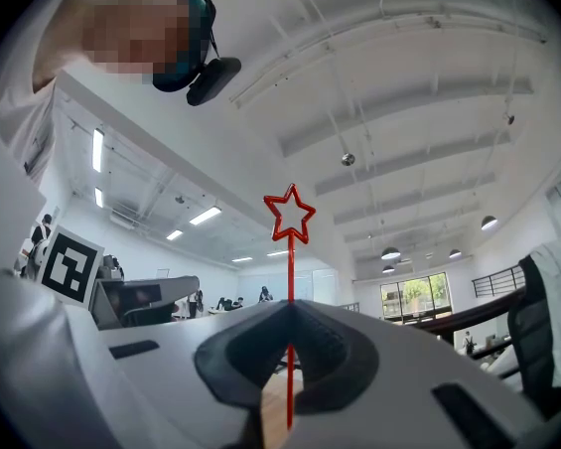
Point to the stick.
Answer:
[290, 274]

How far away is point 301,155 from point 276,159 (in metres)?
0.594

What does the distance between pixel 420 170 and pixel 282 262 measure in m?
6.197

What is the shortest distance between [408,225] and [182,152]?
6.613 m

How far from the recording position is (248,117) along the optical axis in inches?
83.60

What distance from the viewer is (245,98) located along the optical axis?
1.802 m

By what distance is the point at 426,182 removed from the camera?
298.0 cm

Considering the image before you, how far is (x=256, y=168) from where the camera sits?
2.060 metres

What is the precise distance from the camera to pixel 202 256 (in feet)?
21.891

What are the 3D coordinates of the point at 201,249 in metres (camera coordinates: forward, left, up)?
(6.739, 3.819, -1.193)

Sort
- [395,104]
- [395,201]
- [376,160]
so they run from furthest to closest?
[395,201], [376,160], [395,104]

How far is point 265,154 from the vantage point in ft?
7.810

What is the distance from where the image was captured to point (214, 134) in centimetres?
150.3

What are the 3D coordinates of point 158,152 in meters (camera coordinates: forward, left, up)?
(1.063, 1.081, 0.636)

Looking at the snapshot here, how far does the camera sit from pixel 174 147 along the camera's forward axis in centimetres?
108.3

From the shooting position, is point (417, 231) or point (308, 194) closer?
point (308, 194)

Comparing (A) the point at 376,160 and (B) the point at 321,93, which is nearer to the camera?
(B) the point at 321,93

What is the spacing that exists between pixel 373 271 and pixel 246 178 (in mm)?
7217
